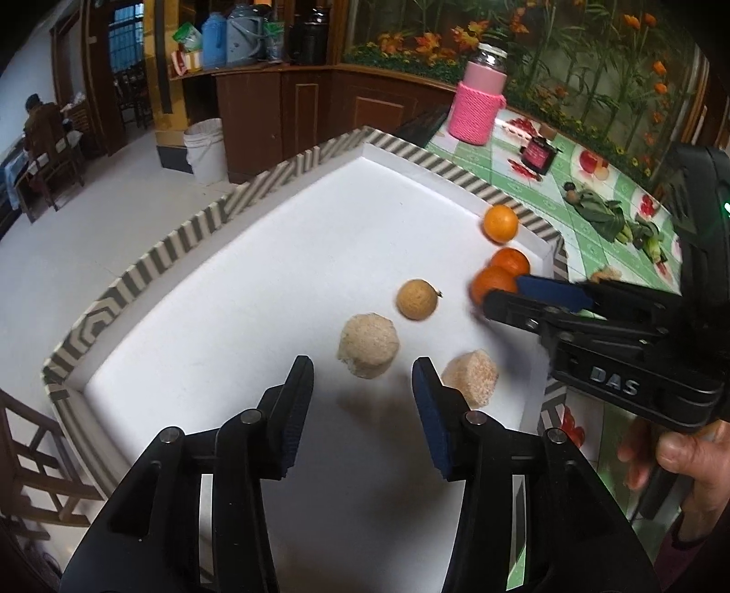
- farther one between the point at [294, 241] and the point at [538, 264]: the point at [538, 264]
- measured depth of the point at [174, 132]: 134.1 centimeters
- range the point at [372, 302] to the point at [294, 241]: 6.8 centimeters
- farther one between the point at [136, 346] and the point at [131, 237]: the point at [131, 237]
- nearer of the point at [243, 127] and the point at [372, 302]: the point at [372, 302]
